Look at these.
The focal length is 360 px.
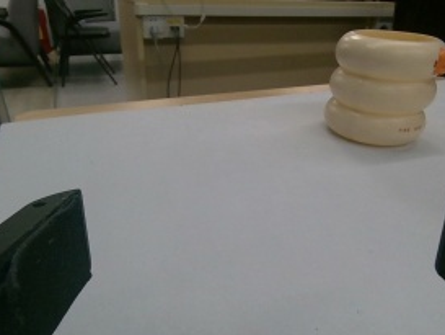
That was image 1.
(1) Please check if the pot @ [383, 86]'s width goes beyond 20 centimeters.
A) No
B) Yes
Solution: A
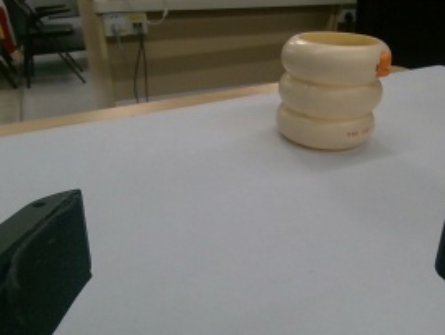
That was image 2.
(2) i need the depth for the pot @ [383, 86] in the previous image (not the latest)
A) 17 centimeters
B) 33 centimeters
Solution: B
